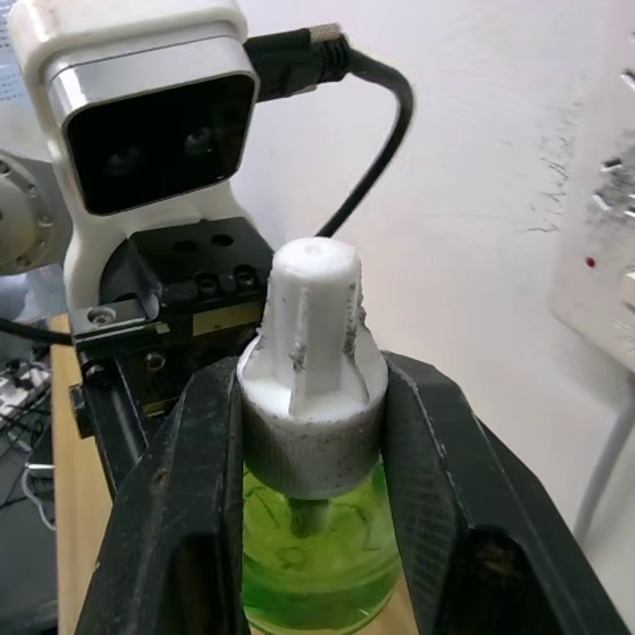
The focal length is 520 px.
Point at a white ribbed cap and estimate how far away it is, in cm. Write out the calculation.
Location: (312, 373)
Endpoints: (312, 238), (312, 498)
Size in the image = 498 - 238 = 260 px
Actual size ≈ 4.4 cm
Depth = focal length * actual size / size in the image = 520 * 4.4 / 260 = 8.8 cm
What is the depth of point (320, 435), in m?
0.081
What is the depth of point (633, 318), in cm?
19.0
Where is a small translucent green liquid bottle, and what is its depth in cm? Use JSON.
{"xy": [322, 561], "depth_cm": 10.0}
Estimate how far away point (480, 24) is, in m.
0.251
